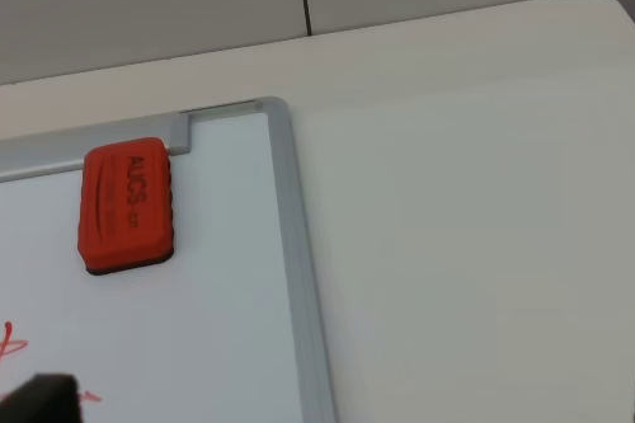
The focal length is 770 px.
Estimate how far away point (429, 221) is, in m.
0.499
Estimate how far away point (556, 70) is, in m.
0.594
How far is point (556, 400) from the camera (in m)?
0.406
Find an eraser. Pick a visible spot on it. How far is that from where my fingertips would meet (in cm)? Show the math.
Where the fingertips would meet: at (353, 401), depth ≈ 12.0 cm
Eraser: at (127, 205), depth ≈ 50.9 cm
Forward = object depth - fingertip depth = 50.9 - 12.0 = 38.9 cm
Right of the fingertips ≈ -14.0 cm
Down from the fingertips ≈ -3.2 cm
Total distance = √(forward² + right² + down²) = √(38.9² + (-14.0)² + (-3.2)²) = 41.5 cm
